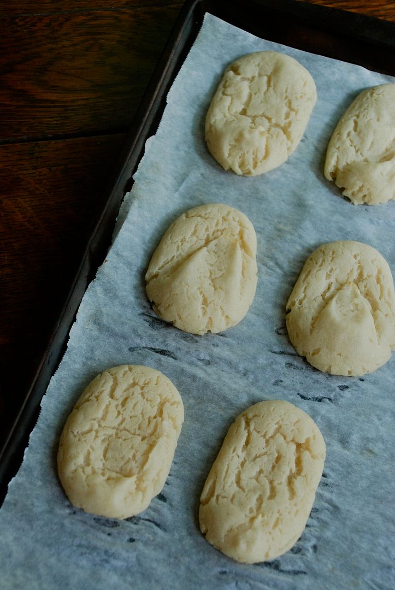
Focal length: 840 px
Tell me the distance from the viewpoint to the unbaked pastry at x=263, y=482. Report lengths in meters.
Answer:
The unbaked pastry at x=263, y=482 is at a depth of 0.387 m.
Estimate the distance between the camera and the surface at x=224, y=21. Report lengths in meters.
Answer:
The surface at x=224, y=21 is at a depth of 0.479 m.
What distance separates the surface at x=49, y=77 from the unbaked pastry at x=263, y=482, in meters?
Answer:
The surface at x=49, y=77 and the unbaked pastry at x=263, y=482 sit about 0.264 m from each other.
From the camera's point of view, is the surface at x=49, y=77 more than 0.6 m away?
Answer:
no
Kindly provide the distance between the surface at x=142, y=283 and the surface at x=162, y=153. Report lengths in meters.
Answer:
Measured point to point, the surface at x=142, y=283 and the surface at x=162, y=153 are 0.074 m apart.
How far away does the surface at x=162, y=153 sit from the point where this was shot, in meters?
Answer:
The surface at x=162, y=153 appears at a camera distance of 0.452 m.
